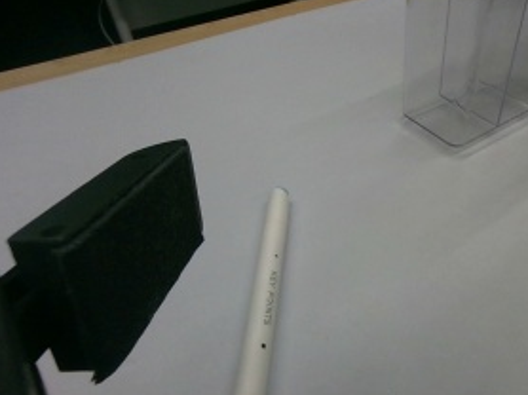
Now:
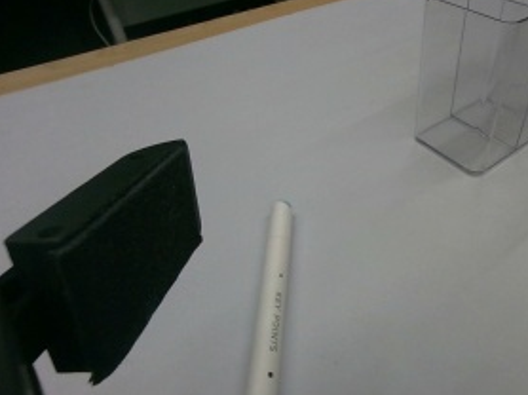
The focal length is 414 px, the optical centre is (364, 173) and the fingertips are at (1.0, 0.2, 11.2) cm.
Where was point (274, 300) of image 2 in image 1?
[269, 278]
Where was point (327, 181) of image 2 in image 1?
[321, 167]
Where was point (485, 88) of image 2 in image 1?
[469, 68]
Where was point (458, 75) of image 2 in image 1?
[445, 56]
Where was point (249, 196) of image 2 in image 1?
[248, 184]
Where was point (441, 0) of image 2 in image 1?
out of view
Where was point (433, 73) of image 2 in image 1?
[419, 52]
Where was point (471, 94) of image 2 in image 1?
[457, 73]
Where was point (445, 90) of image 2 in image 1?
[431, 70]
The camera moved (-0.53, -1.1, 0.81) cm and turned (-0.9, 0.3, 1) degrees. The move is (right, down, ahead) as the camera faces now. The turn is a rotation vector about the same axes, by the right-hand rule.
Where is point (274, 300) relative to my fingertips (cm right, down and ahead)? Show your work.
Same point in image 1: (269, 278)
Lens distortion: small
With the camera's turn undone = (269, 278) rotated by (0.9, -0.3, -1) degrees = (269, 273)
Shift in y = 273 − 300 = -27 px
Pixels from centre = 273 − 173 = 100 px
Depth = (focal length × move down − pixels from centre × move ahead) / shift = (414 × (-1.1) − 100 × 0.81) / (-27) = (-455.4 − 81) / (-27) = -536.4 / (-27) = 19.9 cm
Right of the camera = (x − centre x) × depth / focal length = (274 − 364) × 19.9 / 414 = -4.3 cm
Down from the camera = (y − centre y) × depth / focal length = (300 − 173) × 19.9 / 414 = 6.1 cm
From the fingertips = (right, down, depth) − fingertips = (-4.3, 6.1, 19.9) − (1.0, 0.2, 11.2) = (-5.3, 5.9, 8.7) cm
If I closed now, would that point be between the fingertips? no
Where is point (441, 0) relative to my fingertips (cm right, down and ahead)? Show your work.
Same point in image 1: out of view, so can't triangulate
Estimated depth ≈ 22.9 cm
Right of the camera = (x − centre x) × depth / focal length = (441 − 364) × 22.9 / 414 = 4.3 cm
Down from the camera = (y − centre y) × depth / focal length = (0 − 173) × 22.9 / 414 = -9.6 cm
From the fingertips = (right, down, depth) − fingertips = (4.3, -9.6, 22.9) − (1.0, 0.2, 11.2) = (3.3, -9.8, 11.7) cm
If I closed now, would that point be between the fingertips? no
